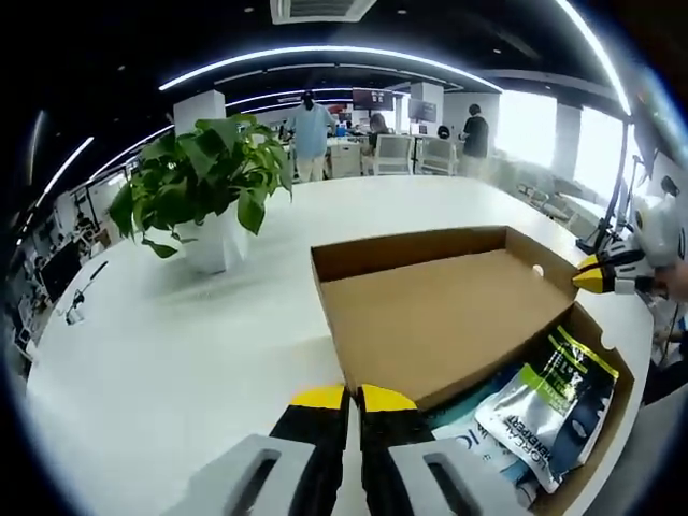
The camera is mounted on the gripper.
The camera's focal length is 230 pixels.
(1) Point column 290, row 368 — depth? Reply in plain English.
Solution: The estimated depth of point column 290, row 368 from the camera is 243 mm.
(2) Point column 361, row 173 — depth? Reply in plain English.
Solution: The estimated depth of point column 361, row 173 from the camera is 2776 mm.
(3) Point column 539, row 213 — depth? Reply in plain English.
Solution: The estimated depth of point column 539, row 213 from the camera is 703 mm.
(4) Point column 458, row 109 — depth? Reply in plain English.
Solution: The estimated depth of point column 458, row 109 from the camera is 3889 mm.
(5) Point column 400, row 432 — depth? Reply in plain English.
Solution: The estimated depth of point column 400, row 432 from the camera is 66 mm.
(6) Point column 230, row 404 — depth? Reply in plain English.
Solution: The estimated depth of point column 230, row 404 from the camera is 199 mm.
